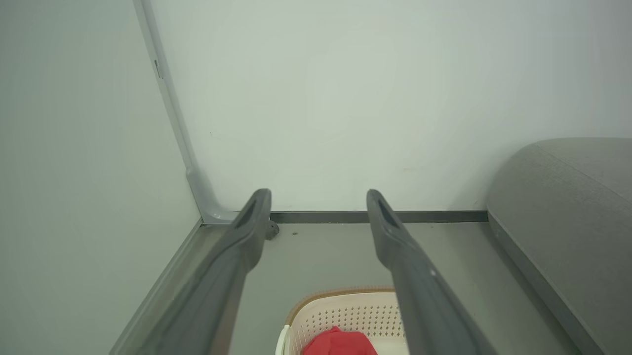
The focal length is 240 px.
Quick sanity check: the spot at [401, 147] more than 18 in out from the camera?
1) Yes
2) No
1
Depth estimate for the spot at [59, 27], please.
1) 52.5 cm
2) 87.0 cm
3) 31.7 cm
3
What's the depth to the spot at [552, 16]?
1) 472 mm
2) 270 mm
1
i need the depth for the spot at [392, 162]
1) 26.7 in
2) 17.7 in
1
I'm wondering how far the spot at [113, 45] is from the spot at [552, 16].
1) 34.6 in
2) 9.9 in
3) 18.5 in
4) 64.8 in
1
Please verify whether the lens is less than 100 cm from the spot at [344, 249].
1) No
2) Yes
2
